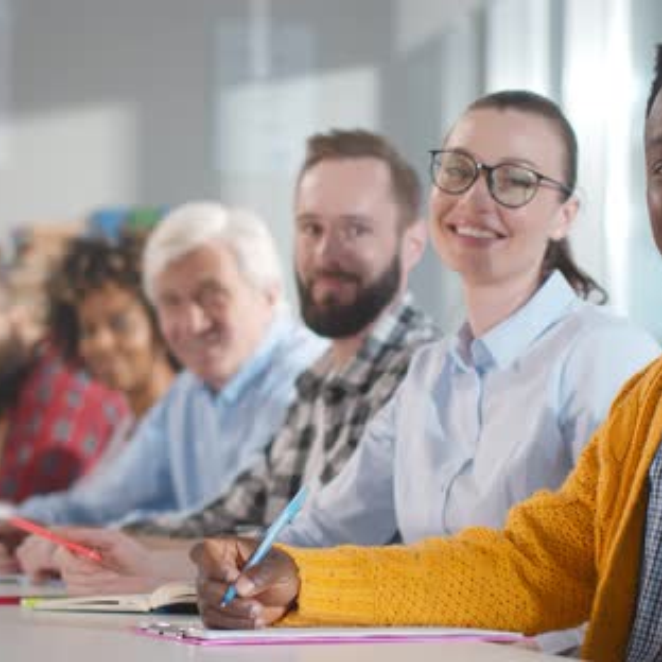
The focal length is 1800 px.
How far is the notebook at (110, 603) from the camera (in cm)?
212.1
